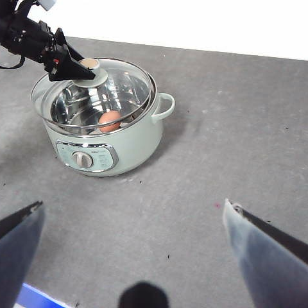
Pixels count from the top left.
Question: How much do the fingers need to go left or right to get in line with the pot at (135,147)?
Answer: 0.8 centimetres left.

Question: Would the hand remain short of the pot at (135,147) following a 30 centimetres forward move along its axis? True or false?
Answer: True.

